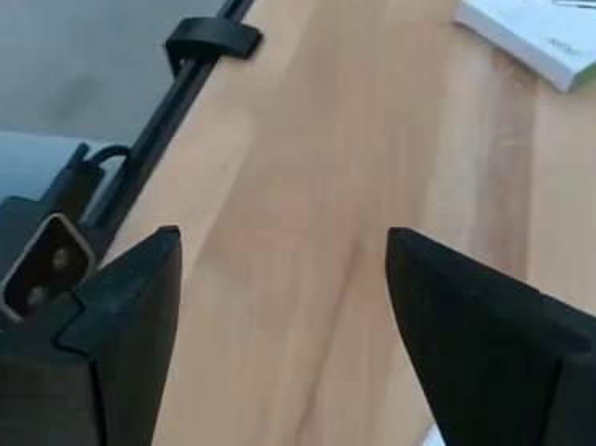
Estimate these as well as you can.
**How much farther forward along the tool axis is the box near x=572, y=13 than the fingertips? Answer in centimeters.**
21.6 centimeters.

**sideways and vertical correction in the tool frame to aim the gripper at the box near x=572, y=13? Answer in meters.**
0.187 meters right, 0.029 meters up.

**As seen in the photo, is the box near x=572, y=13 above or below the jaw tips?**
Above.

